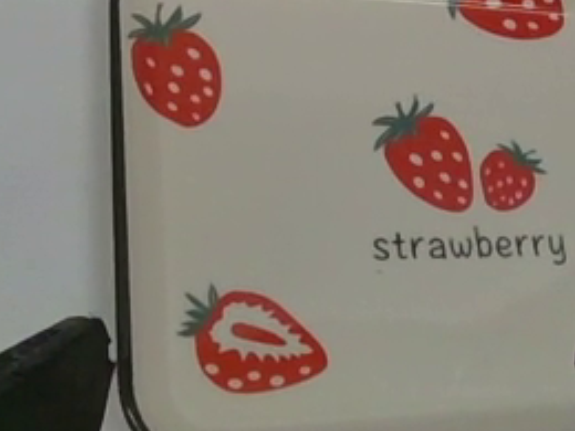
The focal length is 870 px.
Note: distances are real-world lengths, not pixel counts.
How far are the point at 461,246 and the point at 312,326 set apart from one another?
89mm

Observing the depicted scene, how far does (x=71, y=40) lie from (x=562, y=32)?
0.269 metres

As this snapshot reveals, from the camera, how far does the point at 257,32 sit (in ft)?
1.458

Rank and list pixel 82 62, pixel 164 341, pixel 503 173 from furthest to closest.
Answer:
1. pixel 503 173
2. pixel 82 62
3. pixel 164 341

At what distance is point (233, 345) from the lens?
0.391 metres

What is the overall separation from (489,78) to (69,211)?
0.758 ft

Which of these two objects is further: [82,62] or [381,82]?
[381,82]

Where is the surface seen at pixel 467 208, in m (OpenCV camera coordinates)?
(0.093, -0.003, 0.440)

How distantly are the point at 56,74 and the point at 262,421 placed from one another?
7.31 inches

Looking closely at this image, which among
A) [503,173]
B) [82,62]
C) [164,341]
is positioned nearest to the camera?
[164,341]

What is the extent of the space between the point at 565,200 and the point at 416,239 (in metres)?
0.091

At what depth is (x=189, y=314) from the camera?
15.41 inches

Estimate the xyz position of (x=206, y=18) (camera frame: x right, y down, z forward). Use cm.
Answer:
(-3.9, -9.8, 44.0)

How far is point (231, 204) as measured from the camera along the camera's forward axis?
1.353 feet

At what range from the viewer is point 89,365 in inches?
5.60

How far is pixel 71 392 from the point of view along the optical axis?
13.4 cm

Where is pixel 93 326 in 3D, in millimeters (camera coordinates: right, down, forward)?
(-32, 19, 148)

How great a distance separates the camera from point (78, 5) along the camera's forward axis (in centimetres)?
42.8

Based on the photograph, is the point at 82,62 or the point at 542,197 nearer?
the point at 82,62

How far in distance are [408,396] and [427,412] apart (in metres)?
0.012

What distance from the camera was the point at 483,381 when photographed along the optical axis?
1.351 ft

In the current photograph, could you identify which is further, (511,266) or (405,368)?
(511,266)

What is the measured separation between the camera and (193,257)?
1.313 feet
